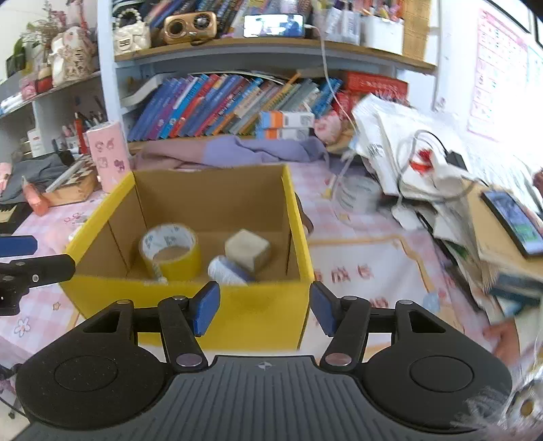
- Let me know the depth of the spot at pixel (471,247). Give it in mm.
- approx. 315 millimeters
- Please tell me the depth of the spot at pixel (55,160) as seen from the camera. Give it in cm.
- approx. 57.4 centimeters
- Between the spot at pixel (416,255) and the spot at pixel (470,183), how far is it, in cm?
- approx. 18.9 centimeters
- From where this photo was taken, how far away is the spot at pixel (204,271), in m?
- approx. 0.342 meters
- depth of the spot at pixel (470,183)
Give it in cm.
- approx. 35.1 centimeters
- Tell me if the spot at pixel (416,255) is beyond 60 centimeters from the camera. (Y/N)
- N
